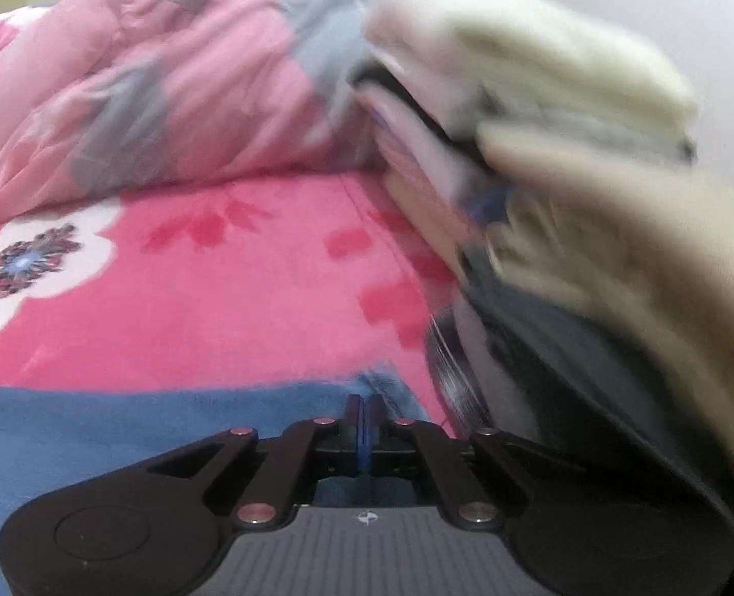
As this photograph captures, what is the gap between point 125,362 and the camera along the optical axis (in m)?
0.181

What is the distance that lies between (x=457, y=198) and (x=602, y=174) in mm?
114

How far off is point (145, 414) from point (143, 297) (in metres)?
0.123

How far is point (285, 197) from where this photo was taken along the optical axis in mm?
382

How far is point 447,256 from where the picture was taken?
0.950ft

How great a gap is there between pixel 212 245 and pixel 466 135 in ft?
0.710

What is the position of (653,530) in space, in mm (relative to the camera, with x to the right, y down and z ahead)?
(50, 40, 42)

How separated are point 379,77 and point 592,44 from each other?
0.189m

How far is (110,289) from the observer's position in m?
0.235

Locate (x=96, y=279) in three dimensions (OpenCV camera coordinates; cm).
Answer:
(-21.3, -1.7, 24.4)

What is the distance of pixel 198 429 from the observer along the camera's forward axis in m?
0.137

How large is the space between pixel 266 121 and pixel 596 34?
34.3 centimetres

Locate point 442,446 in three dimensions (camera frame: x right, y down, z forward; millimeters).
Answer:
(17, 33, 79)

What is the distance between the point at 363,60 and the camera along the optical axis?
364 millimetres

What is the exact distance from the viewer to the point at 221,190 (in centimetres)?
38.7

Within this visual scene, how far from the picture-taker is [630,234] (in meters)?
0.073

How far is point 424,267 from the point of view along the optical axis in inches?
11.54

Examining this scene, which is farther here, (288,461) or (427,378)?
(427,378)

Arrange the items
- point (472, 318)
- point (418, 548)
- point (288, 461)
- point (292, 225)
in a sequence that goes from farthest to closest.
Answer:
point (292, 225), point (472, 318), point (288, 461), point (418, 548)

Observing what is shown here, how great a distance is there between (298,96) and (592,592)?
0.457 m

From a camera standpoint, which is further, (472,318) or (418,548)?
(472,318)

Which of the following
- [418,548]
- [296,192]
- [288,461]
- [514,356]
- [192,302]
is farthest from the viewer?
[296,192]

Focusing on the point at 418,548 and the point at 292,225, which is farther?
the point at 292,225
